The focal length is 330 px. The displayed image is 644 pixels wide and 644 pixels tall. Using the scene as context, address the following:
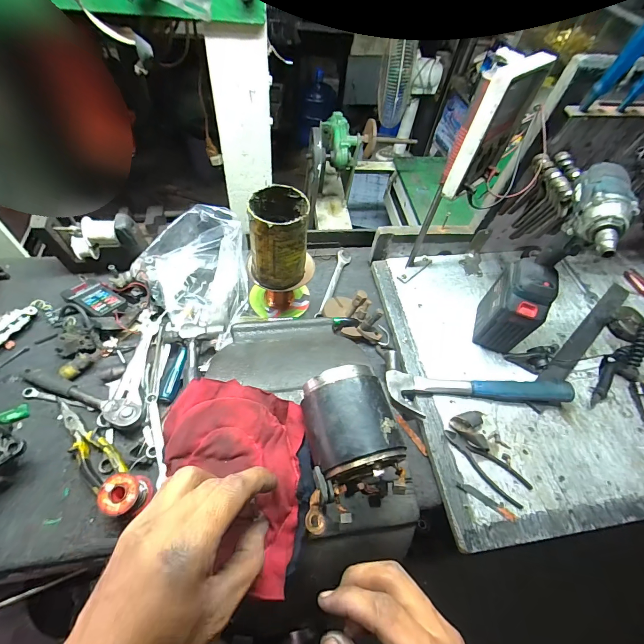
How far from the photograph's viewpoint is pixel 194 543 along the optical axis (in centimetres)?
18.8

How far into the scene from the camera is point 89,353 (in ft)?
2.00

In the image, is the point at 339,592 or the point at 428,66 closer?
the point at 339,592

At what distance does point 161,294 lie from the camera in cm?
65.1

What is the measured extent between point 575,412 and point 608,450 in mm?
76

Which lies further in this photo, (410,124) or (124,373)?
(410,124)

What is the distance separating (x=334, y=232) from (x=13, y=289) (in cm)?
71.0

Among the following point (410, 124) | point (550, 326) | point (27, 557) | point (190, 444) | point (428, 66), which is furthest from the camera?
point (410, 124)

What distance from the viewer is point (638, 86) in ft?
1.65

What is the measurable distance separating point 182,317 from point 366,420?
1.706 ft

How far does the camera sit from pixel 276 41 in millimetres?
2132

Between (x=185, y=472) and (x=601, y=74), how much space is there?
0.75 meters

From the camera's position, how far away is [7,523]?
0.49 meters

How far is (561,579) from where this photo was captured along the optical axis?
134.1cm

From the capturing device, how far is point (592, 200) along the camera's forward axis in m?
0.44

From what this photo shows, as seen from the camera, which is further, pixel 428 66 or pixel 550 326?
pixel 428 66

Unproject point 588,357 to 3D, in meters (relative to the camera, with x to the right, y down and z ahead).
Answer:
(0.560, 0.075, 0.705)

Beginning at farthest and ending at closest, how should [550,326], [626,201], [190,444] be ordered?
[550,326] > [626,201] > [190,444]

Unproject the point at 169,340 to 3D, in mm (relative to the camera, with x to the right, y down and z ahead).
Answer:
(-278, 33, 613)

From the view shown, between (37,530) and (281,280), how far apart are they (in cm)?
50.9

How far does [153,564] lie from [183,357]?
474 mm

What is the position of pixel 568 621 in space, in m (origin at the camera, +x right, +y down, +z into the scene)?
(0.913, 1.110, 1.241)

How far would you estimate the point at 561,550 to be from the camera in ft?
4.56
